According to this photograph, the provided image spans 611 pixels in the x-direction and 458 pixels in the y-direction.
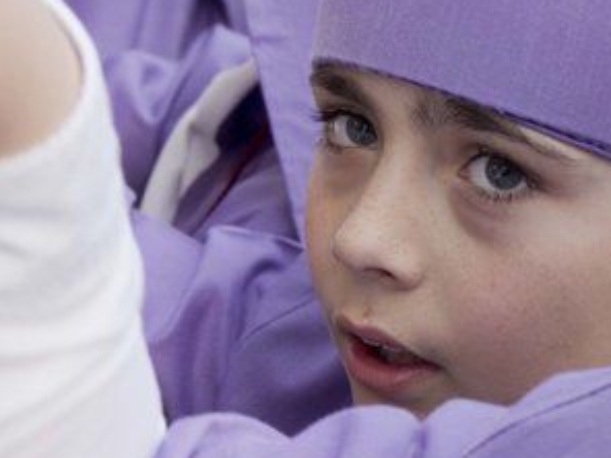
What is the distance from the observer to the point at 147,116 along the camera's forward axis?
5.29ft

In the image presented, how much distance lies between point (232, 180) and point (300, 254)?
0.46 ft

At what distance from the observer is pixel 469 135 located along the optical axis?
1285 mm

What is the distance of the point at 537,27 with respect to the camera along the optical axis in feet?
4.21

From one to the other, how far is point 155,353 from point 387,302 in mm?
163

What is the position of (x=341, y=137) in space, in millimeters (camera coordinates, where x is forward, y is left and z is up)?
(1333, -20, 50)

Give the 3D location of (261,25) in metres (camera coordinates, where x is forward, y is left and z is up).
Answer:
(1.57, 0.03, 0.13)

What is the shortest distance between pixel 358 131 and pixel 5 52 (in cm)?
73

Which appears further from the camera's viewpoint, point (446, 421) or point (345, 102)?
point (345, 102)

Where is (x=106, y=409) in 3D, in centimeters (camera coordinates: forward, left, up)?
(76, 6, -6)

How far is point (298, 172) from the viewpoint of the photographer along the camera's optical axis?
1488 mm

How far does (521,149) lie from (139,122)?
1.31 feet

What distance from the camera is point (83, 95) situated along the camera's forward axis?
0.67 meters

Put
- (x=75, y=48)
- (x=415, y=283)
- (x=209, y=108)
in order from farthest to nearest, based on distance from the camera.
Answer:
(x=209, y=108) → (x=415, y=283) → (x=75, y=48)

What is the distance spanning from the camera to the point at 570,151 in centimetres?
129

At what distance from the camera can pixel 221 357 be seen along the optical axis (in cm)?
136

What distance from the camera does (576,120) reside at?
1280mm

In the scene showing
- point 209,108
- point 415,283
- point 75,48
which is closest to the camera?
point 75,48

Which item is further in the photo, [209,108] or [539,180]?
[209,108]

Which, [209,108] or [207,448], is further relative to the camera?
[209,108]

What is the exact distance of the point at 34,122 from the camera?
25.5 inches

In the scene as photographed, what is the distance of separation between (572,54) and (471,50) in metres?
0.06

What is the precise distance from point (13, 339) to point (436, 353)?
577 millimetres
